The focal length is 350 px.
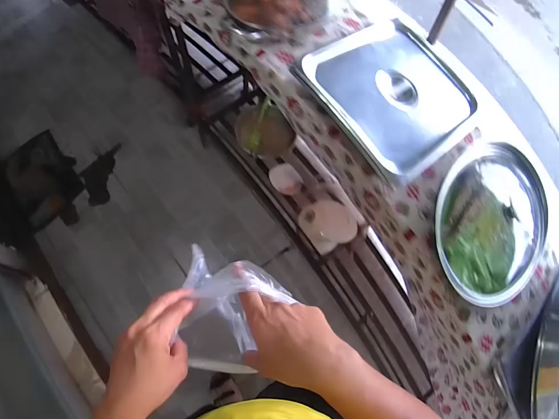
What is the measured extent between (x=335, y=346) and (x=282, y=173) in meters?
0.997

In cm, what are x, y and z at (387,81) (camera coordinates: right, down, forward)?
(20.7, -22.7, 58.8)

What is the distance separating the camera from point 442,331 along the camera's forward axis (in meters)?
0.631

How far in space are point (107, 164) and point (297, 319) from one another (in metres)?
1.373

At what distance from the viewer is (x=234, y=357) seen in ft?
1.202

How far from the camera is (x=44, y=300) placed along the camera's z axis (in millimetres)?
1087

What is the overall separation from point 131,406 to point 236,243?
1110 millimetres

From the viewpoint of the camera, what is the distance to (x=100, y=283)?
118.7cm

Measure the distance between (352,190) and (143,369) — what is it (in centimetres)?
50.5

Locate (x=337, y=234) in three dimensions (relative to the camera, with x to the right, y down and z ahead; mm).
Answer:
(202, 83, 1198)

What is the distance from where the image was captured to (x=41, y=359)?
86.4cm

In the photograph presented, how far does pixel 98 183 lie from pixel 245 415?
4.197 ft

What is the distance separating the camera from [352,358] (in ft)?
0.965

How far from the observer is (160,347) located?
0.283m

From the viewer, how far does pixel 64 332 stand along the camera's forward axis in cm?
105.8

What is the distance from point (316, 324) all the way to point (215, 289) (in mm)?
134

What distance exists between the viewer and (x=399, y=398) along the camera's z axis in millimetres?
300

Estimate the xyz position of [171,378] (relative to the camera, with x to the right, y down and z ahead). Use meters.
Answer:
(-0.094, 0.158, 0.289)
